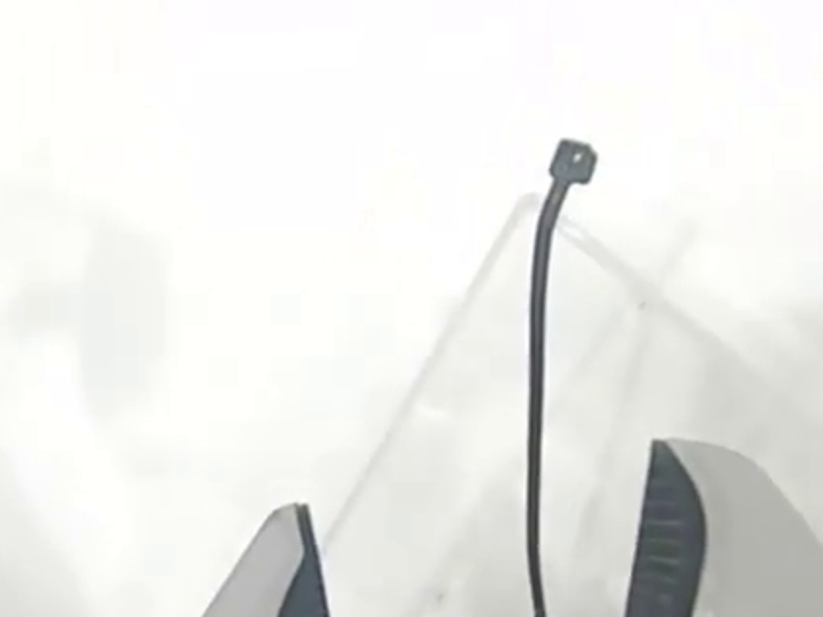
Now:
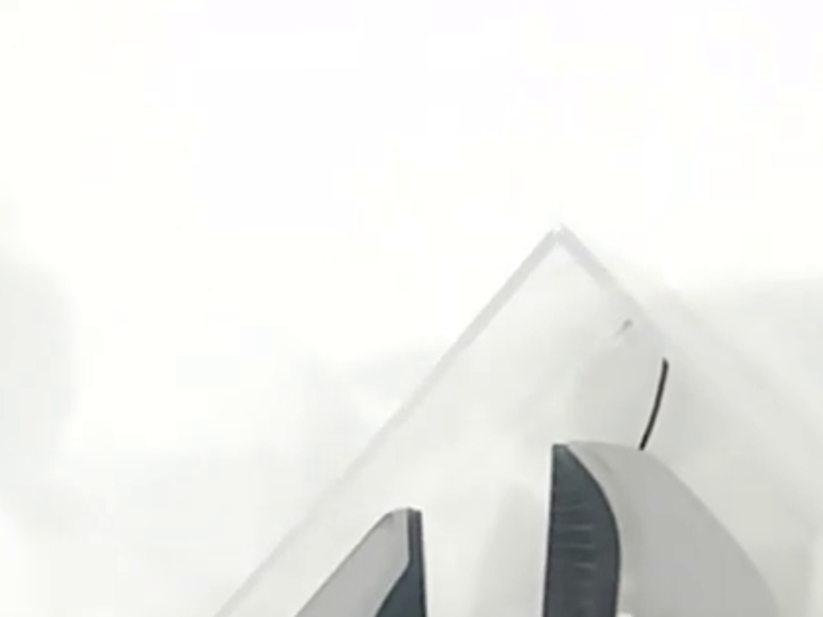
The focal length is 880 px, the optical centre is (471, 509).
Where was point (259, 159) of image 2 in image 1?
[342, 106]
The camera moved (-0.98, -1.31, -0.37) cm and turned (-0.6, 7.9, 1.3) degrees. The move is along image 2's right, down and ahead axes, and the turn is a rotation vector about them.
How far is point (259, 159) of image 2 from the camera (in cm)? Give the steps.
In image 1: (342, 106)
Lens distortion: small
Corrected for the turn = (342, 106) rotated by (0.6, -7.9, -1.3) degrees = (204, 86)
Disparity in y = 86 − 159 = -73 px
Pixels from centre = 86 − 509 = -423 px
Depth = (focal length × move down − pixels from centre × move ahead) / disparity = (880 × (-1.31) − (-423) × (-0.37)) / (-73) = (-1152.8 − 156.51) / (-73) = -1309.31 / (-73) = 17.9 cm
